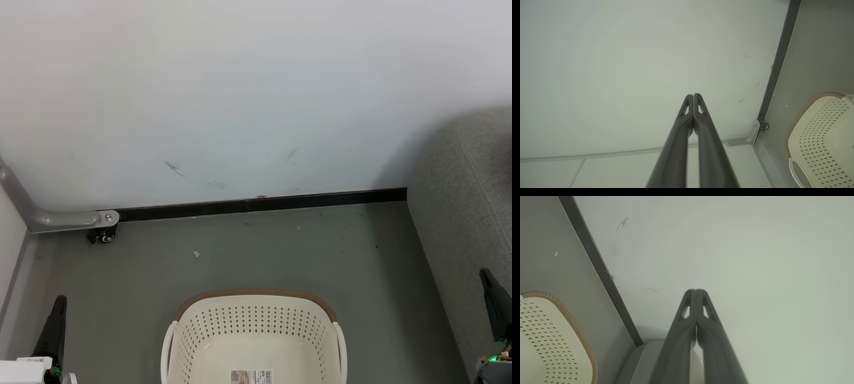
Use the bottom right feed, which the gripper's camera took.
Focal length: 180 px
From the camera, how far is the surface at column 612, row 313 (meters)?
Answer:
0.788 m.
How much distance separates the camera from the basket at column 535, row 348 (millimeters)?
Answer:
452 mm.
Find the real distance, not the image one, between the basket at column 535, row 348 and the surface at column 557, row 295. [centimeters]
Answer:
15.2 cm.
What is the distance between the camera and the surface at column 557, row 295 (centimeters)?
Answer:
54.1 cm.
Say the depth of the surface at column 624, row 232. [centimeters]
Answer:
58.2 cm.
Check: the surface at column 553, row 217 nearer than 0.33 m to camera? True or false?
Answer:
False.
